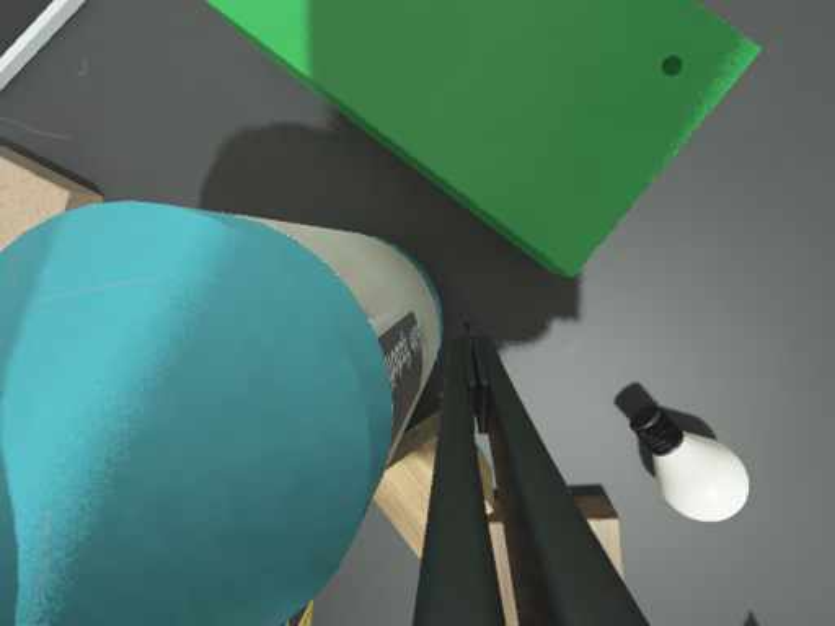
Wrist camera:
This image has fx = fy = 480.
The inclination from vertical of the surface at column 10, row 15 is 90 degrees.
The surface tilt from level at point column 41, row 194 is 0 degrees.
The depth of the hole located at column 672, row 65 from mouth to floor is 4 millimetres.
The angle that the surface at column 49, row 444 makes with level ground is 57 degrees.
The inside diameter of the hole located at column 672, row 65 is 5 millimetres.
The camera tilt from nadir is 11 degrees.
